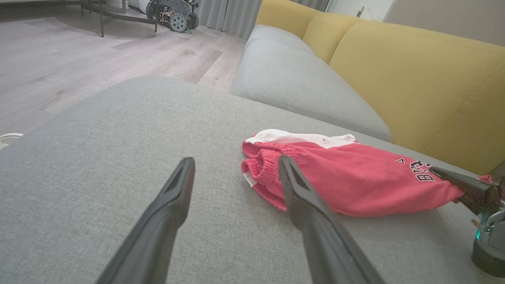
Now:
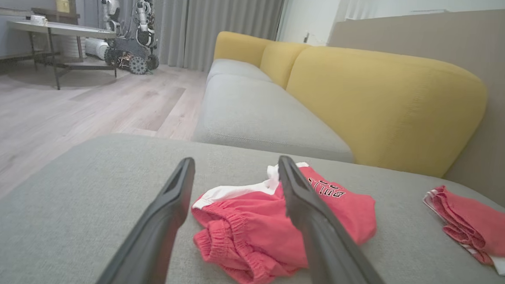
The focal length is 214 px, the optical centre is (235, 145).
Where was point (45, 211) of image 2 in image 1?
[104, 124]
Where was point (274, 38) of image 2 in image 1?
[323, 8]
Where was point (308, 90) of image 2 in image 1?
[354, 67]
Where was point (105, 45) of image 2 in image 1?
out of view
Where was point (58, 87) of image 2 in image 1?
[101, 34]
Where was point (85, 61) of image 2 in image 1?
[127, 13]
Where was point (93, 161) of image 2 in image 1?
[143, 92]
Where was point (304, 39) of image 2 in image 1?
[358, 13]
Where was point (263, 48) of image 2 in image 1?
[310, 18]
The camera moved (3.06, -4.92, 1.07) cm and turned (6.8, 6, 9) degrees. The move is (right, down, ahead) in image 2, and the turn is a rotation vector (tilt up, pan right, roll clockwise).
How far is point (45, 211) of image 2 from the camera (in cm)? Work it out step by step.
Same point in image 1: (104, 124)
Lens distortion: too large to triangulate
Estimated depth ≈ 26.8 cm
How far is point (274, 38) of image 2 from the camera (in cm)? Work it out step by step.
Same point in image 1: (323, 8)
Lens distortion: small
Corrected for the turn = (323, 8) rotated by (-6.8, -6, -9) degrees = (275, 36)
Parallax in y = 36 - 38 = -2 px, too small to triangulate
Estimated depth ≈ 343.7 cm
